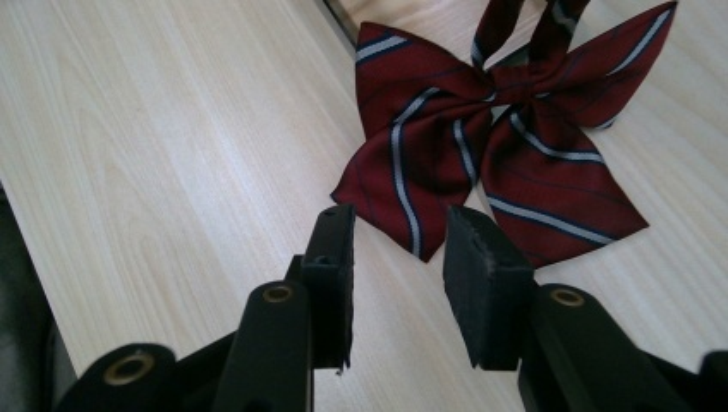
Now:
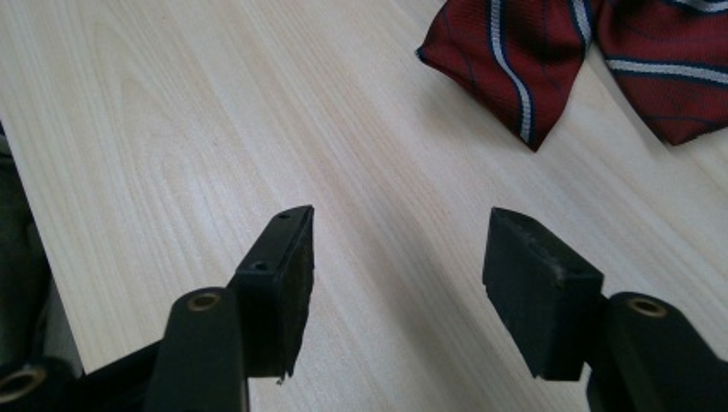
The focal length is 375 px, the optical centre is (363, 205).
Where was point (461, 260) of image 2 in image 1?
[364, 342]
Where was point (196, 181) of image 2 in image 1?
[168, 261]
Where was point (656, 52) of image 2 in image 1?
[522, 193]
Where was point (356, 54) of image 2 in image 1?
[296, 164]
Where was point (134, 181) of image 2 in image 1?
[119, 256]
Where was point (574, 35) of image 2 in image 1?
[462, 174]
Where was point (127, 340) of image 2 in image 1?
hidden
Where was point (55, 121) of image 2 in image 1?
[52, 197]
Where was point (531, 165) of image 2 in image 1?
[422, 273]
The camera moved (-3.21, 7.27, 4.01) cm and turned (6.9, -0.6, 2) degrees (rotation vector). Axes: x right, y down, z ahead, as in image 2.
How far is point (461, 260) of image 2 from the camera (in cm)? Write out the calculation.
In image 1: (364, 342)
Lens distortion: small
Without the rotation = (364, 342) rotated by (-6.9, 0.6, -2) degrees = (374, 396)
Parallax in y = 396 - 260 = 136 px
Pixels from centre = 396 - 205 = 191 px
Depth = (focal length * move down - pixels from centre * move ahead) / parallax = (375 * 7.27 - 191 * 4.01) / 136 = (2726.25 - 765.91) / 136 = 1960.34 / 136 = 14.4 cm
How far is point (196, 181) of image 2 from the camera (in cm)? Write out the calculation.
In image 1: (168, 261)
Lens distortion: small
Without the rotation = (168, 261) rotated by (-6.9, 0.6, -2) degrees = (171, 315)
Parallax in y = 315 - 181 = 134 px
Pixels from centre = 315 - 205 = 110 px
Depth = (focal length * move down - pixels from centre * move ahead) / parallax = (375 * 7.27 - 110 * 4.01) / 134 = (2726.25 - 441.1) / 134 = 2285.15 / 134 = 17.1 cm
